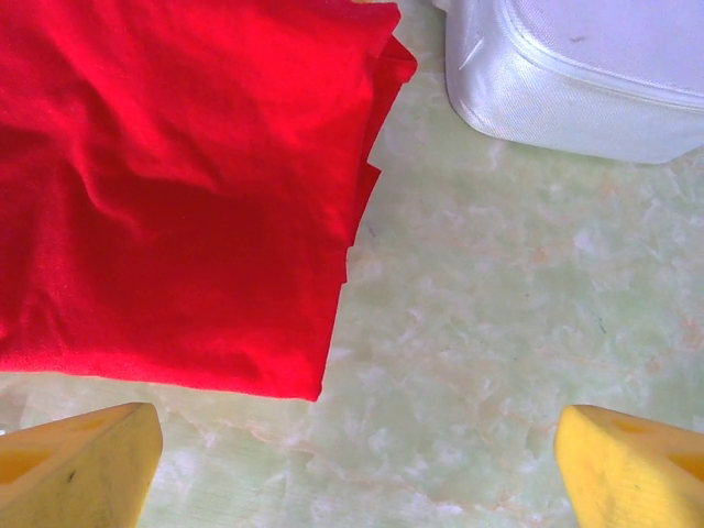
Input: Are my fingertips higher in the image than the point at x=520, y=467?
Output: yes
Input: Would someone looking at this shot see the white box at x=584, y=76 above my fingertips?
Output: yes
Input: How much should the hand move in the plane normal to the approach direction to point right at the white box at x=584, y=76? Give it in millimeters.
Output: right: 136 / up: 45
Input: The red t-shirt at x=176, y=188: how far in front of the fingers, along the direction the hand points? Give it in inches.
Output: 4.7
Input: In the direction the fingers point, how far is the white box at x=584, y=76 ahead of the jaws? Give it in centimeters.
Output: 21.6
